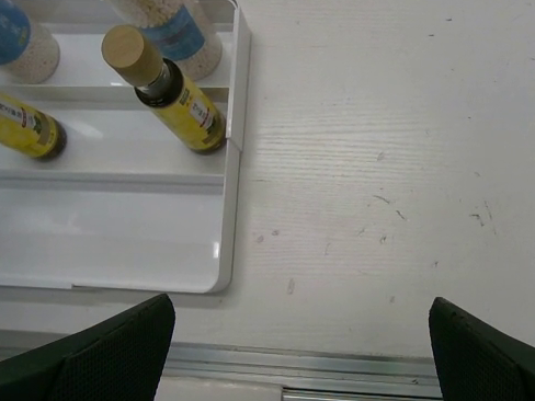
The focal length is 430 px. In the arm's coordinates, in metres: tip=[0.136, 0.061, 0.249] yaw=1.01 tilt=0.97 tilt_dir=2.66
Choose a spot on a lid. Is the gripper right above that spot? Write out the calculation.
Lid: pixel (128, 50)
Going straight down, the gripper lands at: (341, 298)
Gap right in the image: about -0.121 m
Gap up in the image: about 0.149 m
Image right, in the arm's axes = (cos(yaw), sin(yaw)) = (cos(1.01), sin(1.01)) = (0.532, 0.847)
Image up, in the arm's axes = (-sin(yaw), cos(yaw)) = (-0.847, 0.532)
Move = gap right * image right + gap up * image up = -0.121 * (0.532, 0.847) + 0.149 * (-0.847, 0.532) = (-0.191, -0.023) m
New position = tip + move = (0.136, 0.061) + (-0.191, -0.023) = (-0.055, 0.038) m
Distance to move = sqrt((-0.191)^2 + (-0.023)^2) = 0.192 m
Lined up (within 0.02 m)? 0.192 >= 0.02, so no
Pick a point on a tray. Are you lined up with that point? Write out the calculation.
Tray: pixel (132, 212)
Going straight down, the gripper lands at: (341, 298)
Gap right in the image: about -0.201 m
Gap up in the image: about 0.079 m
Image right, in the arm's axes = (cos(yaw), sin(yaw)) = (cos(1.01), sin(1.01)) = (0.532, 0.847)
Image up, in the arm's axes = (-sin(yaw), cos(yaw)) = (-0.847, 0.532)
Move = gap right * image right + gap up * image up = -0.201 * (0.532, 0.847) + 0.079 * (-0.847, 0.532) = (-0.174, -0.128) m
New position = tip + move = (0.136, 0.061) + (-0.174, -0.128) = (-0.038, -0.067) m
Distance to move = sqrt((-0.174)^2 + (-0.128)^2) = 0.216 m
Lined up (within 0.02 m)? 0.216 >= 0.02, so no
